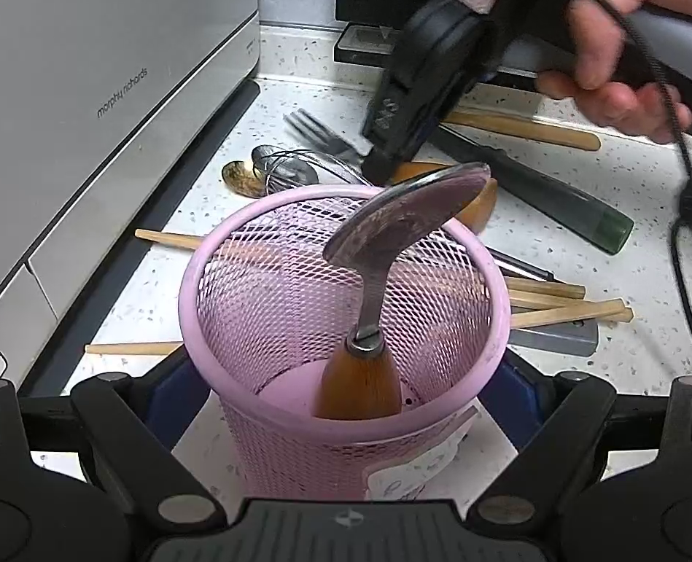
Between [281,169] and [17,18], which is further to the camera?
[281,169]

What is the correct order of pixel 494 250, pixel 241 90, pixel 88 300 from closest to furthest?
pixel 88 300 → pixel 494 250 → pixel 241 90

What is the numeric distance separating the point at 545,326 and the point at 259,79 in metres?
0.298

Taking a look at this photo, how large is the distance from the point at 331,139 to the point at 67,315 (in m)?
0.206

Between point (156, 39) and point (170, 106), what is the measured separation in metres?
0.043

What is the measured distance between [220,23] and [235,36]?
0.031 m

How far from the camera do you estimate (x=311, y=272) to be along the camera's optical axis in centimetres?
16.5

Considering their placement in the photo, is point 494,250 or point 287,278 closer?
point 287,278

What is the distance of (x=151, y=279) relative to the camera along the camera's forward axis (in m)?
0.269

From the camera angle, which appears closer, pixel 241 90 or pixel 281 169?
pixel 281 169

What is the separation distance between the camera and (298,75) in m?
0.411

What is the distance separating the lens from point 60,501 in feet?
0.201

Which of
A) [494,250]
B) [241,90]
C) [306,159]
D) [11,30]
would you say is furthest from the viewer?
[241,90]

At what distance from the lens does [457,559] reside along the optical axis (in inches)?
2.19

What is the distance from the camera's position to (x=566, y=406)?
9.1 cm

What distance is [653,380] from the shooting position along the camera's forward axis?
0.236 m

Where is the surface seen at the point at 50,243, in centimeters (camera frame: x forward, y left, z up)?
(20.2, 12.2, 1.3)

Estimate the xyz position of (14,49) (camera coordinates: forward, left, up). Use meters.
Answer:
(0.149, 0.114, 0.076)

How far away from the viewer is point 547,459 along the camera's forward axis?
75 millimetres

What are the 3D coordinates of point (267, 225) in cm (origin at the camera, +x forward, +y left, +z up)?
(15.4, 2.2, 1.6)

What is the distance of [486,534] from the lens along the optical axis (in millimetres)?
61

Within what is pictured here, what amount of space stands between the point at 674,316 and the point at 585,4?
186 mm

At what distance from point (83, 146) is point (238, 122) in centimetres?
17.3
